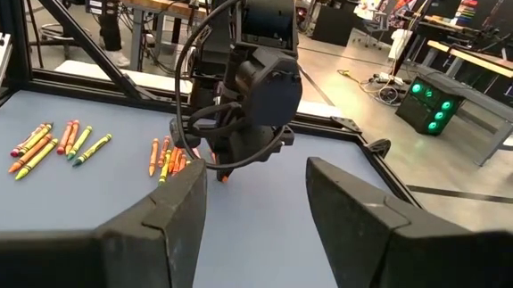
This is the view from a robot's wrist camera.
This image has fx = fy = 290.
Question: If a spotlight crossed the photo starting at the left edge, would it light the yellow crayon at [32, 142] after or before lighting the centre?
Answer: before

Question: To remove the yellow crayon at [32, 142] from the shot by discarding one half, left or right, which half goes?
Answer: left

